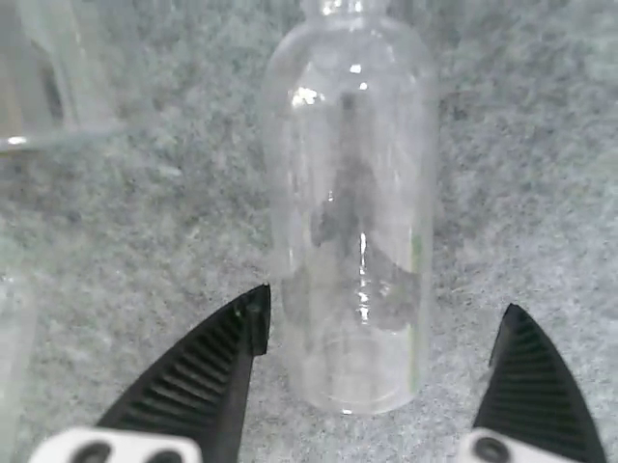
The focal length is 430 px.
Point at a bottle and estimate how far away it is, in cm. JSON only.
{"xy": [351, 221], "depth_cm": 13.6}
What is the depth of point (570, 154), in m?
0.134
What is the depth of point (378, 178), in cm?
13.1
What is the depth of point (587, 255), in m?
0.147
